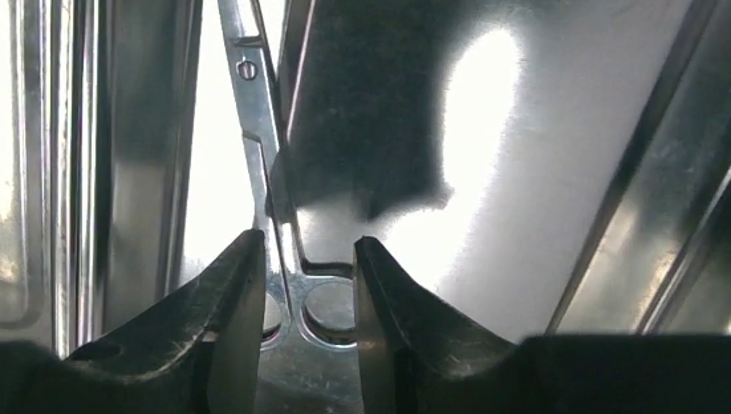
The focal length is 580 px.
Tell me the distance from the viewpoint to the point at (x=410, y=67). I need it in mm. The point at (x=410, y=67) sits about 144 mm away.
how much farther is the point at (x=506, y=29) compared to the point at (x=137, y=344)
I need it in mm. About 64 mm further away.
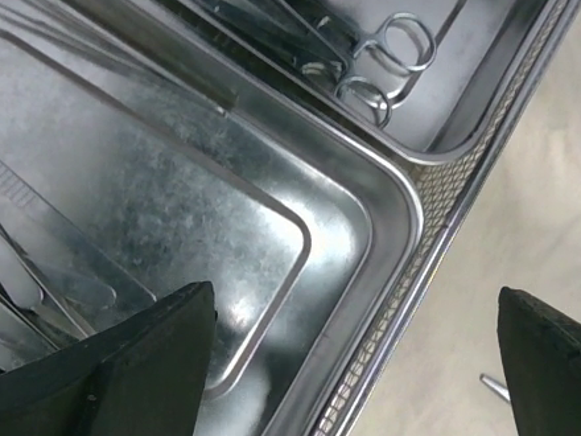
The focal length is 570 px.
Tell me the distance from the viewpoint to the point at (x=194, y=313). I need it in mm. The point at (x=194, y=313) sits about 136 mm away.
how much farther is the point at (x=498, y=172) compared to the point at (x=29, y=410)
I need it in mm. About 227 mm further away.
